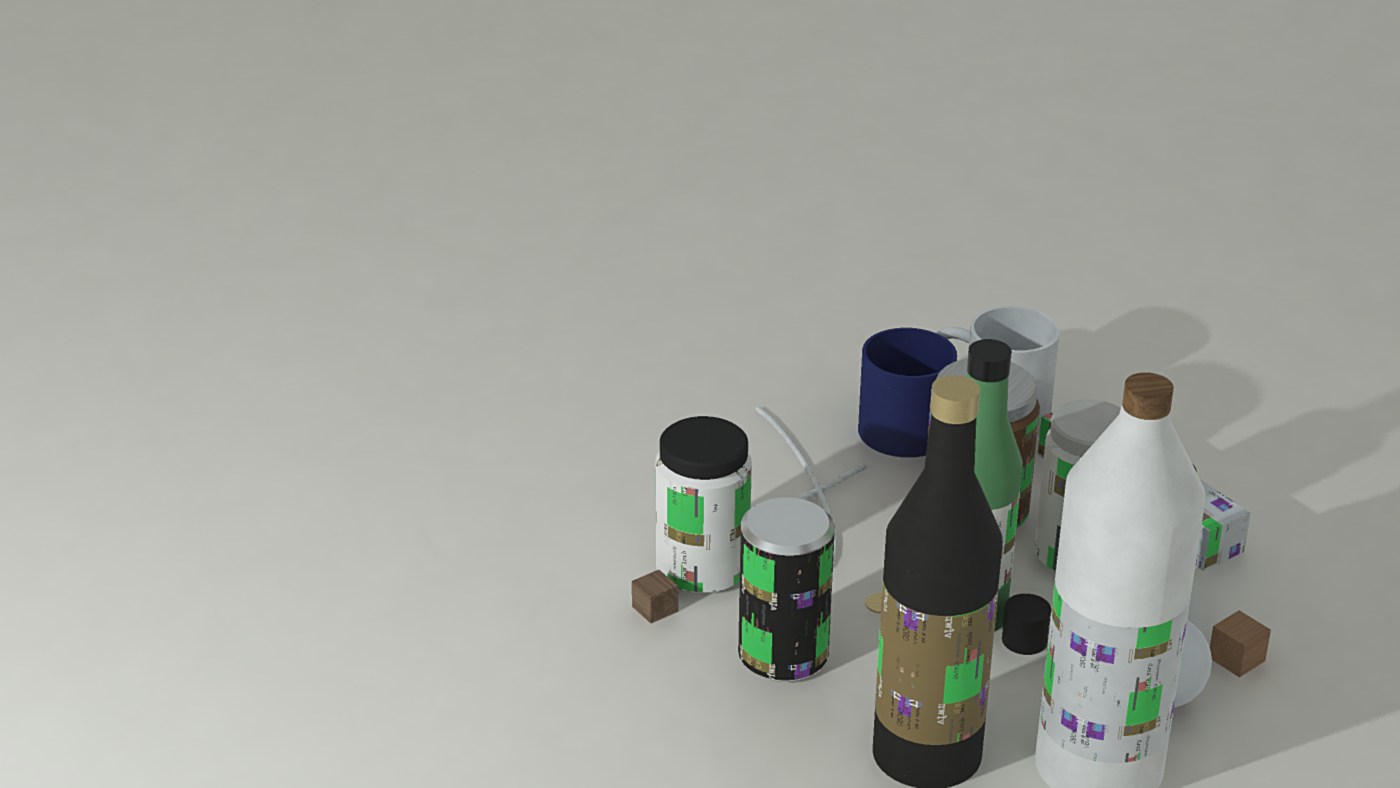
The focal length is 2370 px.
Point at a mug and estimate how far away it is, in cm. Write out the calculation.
Location: (900, 388)
Endpoints: (877, 451), (918, 328)
Apparent size = sqrt((918 - 877)^2 + (451 - 328)^2) = 130 px
Actual size: about 11.0 cm
Distance = focal length * actual size / apparent size = 2370 * 11.0 / 130 = 200.5 cm
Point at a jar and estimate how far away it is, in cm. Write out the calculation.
Location: (701, 502)
Endpoints: (703, 416), (703, 593)
Apparent size = 593 - 416 = 177 px
Actual size: about 13.4 cm
Distance = focal length * actual size / apparent size = 2370 * 13.4 / 177 = 179.4 cm
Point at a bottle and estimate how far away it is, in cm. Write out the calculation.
Location: (938, 607)
Endpoints: (883, 576), (998, 587)
Apparent size = sqrt((998 - 883)^2 + (587 - 576)^2) = 116 px
Actual size: about 7.5 cm
Distance = focal length * actual size / apparent size = 2370 * 7.5 / 116 = 153.2 cm
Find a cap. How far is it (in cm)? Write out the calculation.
Location: (1026, 624)
Endpoints: (1023, 654), (1029, 594)
Apparent size = sqrt((1029 - 1023)^2 + (654 - 594)^2) = 60 px
Actual size: about 4.4 cm
Distance = focal length * actual size / apparent size = 2370 * 4.4 / 60 = 173.8 cm
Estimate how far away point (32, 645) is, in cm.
173.6
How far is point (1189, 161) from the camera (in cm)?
238.9
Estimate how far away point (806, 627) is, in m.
1.679
